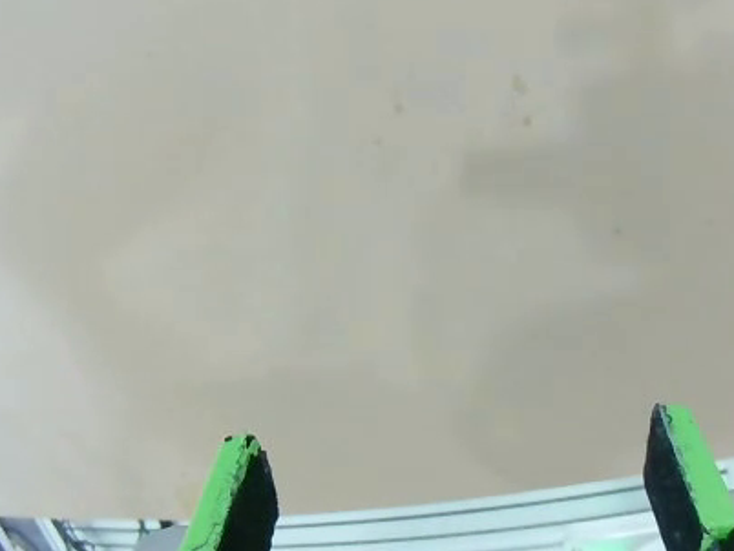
Measured from the camera, pixel <398, 39> is 39.6 centimetres away.
The depth of pixel <117, 201> is 48.6 centimetres.
Of pixel <605, 64> and pixel <437, 353>, the lower depth value goes to pixel <605, 64>.
Looking through the camera, pixel <128, 307> is about 51.1 centimetres away.
Measured point to point, pixel <508, 460> and pixel <437, 353> are 9.7 centimetres apart.
The distance between the camera and pixel <508, 460> comes out to 45.4 centimetres.
